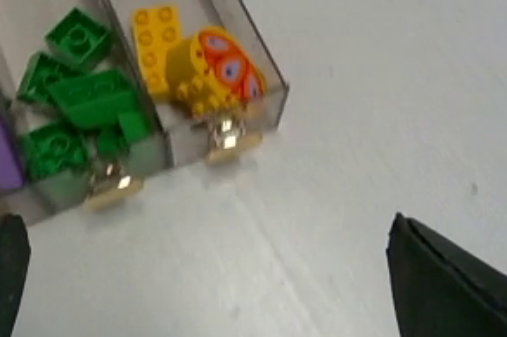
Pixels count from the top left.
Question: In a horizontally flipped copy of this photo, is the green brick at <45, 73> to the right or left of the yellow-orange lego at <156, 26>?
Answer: right

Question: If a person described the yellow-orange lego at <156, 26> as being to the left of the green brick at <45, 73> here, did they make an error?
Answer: yes

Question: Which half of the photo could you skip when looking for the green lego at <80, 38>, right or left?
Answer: right

